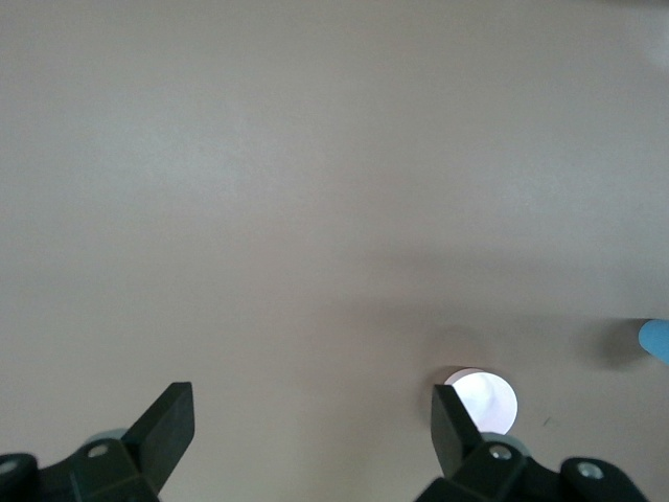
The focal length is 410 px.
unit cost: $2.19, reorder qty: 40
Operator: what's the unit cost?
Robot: The unit cost is $2.19.
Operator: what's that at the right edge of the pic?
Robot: It's a light blue object with a rounded end, only partly in view, so I can't say exactly what it is.
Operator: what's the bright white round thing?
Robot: It's a short white cylinder or disc-like object with a round face, but I can't tell exactly what it's for.
Operator: distance camera the spot at (483, 401)
(in centimeters) Return JSON.
Robot: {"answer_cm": 64.9}
Operator: Give the depth of the spot at (134, 309) relative to the camera. (in centimeters) Return JSON.
Robot: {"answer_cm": 62.8}
Operator: ok so the spot at (521, 453) and the spot at (260, 206), which one is further away from the camera in this shot
Return JSON.
Robot: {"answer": "spot at (260, 206)"}
Operator: Give me the depth of the spot at (305, 280). (in centimeters) Return JSON.
Robot: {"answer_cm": 63.0}
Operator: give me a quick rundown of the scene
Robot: The view is mostly a bare, smooth grey-beige surface with soft reflections. Two black gripper fingers come in from the bottom, and a couple of small rounded objects sit toward the lower right, one of them cut off by the frame.
